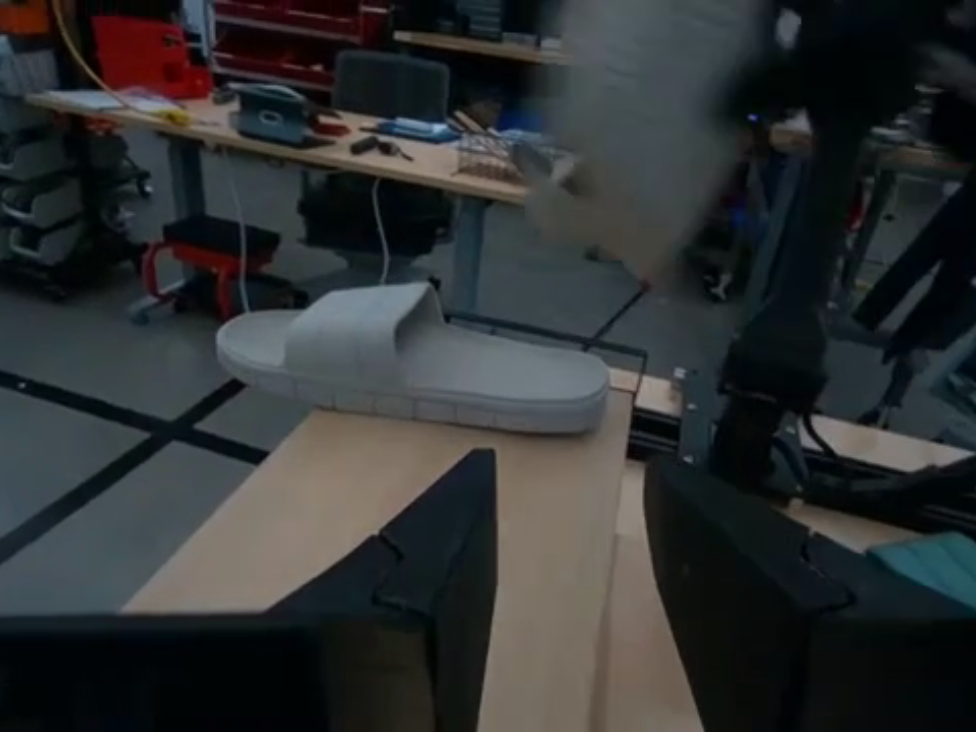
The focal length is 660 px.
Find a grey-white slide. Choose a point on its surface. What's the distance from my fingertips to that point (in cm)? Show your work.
Where the fingertips would meet: at (573, 487), depth ≈ 11.0 cm
Grey-white slide: at (367, 354), depth ≈ 40.0 cm
Ahead = object depth - fingertip depth = 40.0 - 11.0 = 29.0 cm
Right of the fingertips ≈ -9.8 cm
Down from the fingertips ≈ -2.9 cm
Straight-line distance = sqrt(ahead^2 + right^2 + down^2) = sqrt(29.0^2 + (-9.8)^2 + (-2.9)^2) = 30.7 cm
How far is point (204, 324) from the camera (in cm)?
258.3
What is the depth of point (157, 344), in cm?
239.7
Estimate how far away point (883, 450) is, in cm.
73.8
